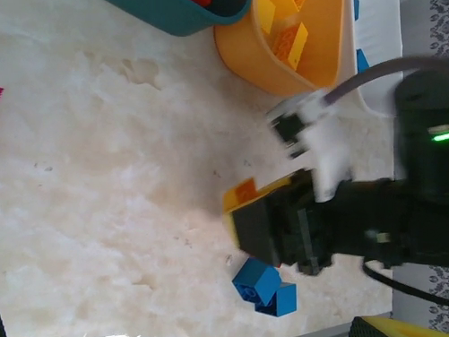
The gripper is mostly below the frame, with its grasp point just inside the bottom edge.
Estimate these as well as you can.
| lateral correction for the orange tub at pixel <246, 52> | right |
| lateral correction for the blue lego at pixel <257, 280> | right |
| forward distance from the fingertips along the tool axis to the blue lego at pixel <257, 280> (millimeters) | 230 |
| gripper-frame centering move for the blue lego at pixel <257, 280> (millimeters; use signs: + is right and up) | [86, -165] |
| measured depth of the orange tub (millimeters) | 350 |
